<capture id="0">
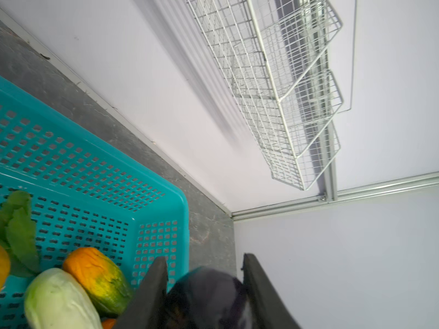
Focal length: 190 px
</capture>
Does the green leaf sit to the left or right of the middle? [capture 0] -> left
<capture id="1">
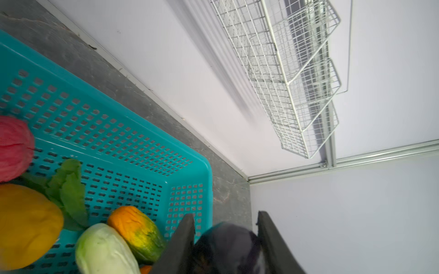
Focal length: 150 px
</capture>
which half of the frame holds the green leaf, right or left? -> left
